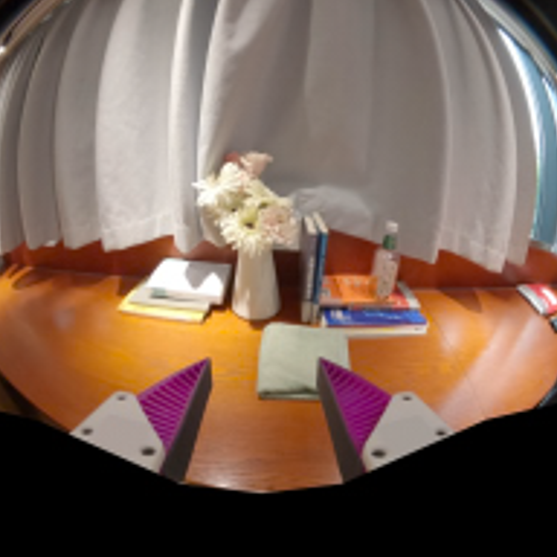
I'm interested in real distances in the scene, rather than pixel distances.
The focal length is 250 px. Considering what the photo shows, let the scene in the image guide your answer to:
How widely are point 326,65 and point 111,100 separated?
2.037 feet

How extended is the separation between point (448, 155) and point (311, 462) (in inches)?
29.35

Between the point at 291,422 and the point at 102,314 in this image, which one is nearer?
the point at 291,422

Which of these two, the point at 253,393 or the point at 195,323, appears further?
the point at 195,323

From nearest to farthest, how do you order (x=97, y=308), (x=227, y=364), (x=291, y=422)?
(x=291, y=422) → (x=227, y=364) → (x=97, y=308)

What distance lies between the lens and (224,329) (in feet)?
2.225

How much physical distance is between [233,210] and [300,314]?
36.4 cm

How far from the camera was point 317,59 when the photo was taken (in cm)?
50.3

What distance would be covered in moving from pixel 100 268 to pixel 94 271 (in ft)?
0.163

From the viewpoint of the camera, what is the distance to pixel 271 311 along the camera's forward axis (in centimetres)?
71.7

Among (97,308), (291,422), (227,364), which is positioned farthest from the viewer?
(97,308)

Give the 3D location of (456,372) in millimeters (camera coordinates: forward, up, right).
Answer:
(503, -254, 473)

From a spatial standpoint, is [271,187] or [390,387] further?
[271,187]

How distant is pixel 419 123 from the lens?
495 mm

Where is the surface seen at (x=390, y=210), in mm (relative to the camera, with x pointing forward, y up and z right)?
(683, 197, 335)

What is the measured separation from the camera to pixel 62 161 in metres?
0.558

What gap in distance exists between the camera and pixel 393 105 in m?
0.525

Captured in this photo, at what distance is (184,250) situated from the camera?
0.648 metres

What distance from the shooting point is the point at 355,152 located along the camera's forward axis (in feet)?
2.131

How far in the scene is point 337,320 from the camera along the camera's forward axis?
674 millimetres

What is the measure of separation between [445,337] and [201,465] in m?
0.707

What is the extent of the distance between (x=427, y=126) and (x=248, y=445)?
2.726ft

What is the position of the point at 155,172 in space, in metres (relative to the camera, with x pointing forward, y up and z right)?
(0.657, 0.319, -0.372)
